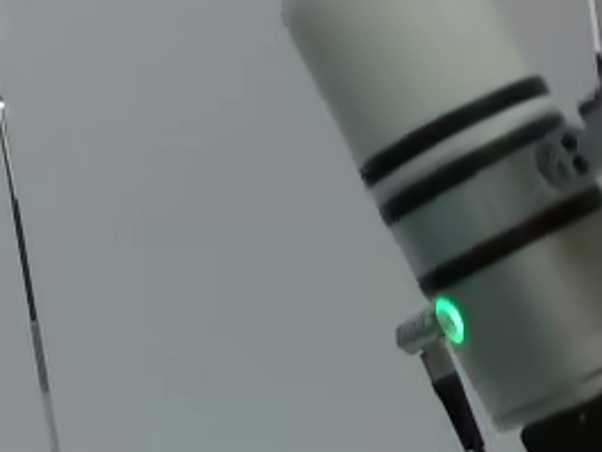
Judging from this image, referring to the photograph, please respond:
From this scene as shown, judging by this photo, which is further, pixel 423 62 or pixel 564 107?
pixel 564 107

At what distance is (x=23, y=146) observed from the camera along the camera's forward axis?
838 mm

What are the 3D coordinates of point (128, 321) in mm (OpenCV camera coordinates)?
(-107, 59, 853)

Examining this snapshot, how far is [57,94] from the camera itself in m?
0.84

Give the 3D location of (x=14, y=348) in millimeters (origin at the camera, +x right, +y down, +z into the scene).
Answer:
(-174, 75, 834)

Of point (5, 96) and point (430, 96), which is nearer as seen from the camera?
point (430, 96)

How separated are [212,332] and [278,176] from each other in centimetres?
10.9

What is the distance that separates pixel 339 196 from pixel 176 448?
0.19 m

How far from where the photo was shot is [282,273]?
34.65 inches

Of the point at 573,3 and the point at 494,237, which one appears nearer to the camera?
the point at 494,237

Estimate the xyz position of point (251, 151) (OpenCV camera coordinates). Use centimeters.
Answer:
(-3.2, -4.8, 87.6)

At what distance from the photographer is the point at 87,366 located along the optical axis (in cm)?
84.5

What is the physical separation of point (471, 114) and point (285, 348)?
0.50 m

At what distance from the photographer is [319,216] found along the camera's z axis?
2.912ft

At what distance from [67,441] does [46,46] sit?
0.24 metres

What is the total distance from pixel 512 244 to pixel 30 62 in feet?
1.70

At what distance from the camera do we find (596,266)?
38.3 centimetres

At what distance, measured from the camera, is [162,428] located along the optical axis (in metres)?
0.86

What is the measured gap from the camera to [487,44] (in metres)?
0.40

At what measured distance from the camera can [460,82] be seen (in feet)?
1.29

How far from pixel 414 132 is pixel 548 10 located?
0.57 meters
